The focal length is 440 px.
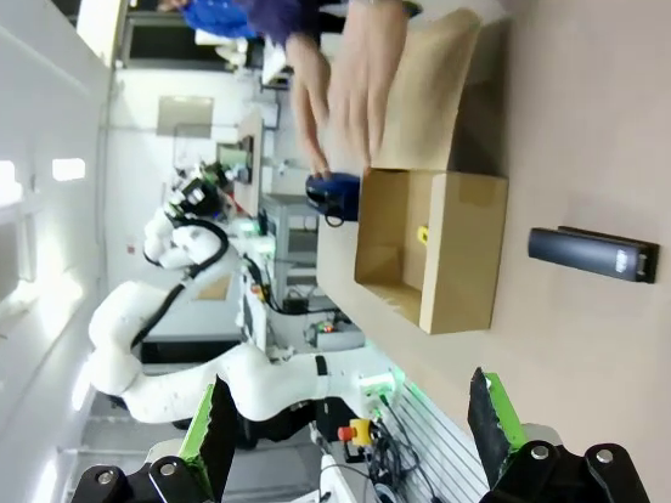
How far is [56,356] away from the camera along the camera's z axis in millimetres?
3419

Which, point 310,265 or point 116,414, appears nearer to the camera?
point 310,265

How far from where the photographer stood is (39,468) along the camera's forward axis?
2.571 m

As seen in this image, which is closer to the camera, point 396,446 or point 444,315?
point 444,315

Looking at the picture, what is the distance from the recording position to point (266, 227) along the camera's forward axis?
2660 millimetres

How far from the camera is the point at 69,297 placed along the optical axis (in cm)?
403.4

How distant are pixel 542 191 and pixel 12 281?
3.377 meters

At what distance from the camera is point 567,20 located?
0.366m

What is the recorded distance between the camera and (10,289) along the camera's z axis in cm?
255.5

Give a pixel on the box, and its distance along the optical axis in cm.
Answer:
(456, 250), 47.1 cm

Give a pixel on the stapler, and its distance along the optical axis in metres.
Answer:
(593, 253), 0.316 metres

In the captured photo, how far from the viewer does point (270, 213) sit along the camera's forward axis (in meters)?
2.618

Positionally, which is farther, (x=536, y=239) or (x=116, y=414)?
(x=116, y=414)

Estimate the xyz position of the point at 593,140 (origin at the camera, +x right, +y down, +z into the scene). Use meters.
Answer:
(0.239, -0.104, 0.354)

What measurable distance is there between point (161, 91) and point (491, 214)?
19.638 ft

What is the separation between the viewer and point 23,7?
2271 mm

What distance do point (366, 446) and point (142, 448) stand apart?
358.4 cm

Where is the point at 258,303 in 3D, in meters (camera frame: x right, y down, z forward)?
(-0.457, 0.305, 2.579)

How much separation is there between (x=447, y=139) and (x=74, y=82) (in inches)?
186.75
